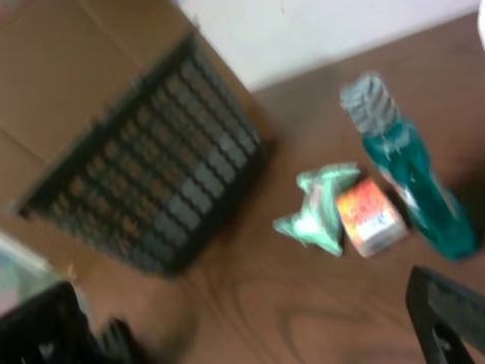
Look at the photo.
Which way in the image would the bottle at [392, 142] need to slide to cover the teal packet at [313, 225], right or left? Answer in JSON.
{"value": "left"}
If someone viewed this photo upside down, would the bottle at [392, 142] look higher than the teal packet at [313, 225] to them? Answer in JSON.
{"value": "no"}
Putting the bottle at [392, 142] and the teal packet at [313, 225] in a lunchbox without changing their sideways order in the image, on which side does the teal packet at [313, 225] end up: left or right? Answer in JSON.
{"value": "left"}
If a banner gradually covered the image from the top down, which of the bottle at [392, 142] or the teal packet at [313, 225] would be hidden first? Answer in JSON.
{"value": "the bottle"}
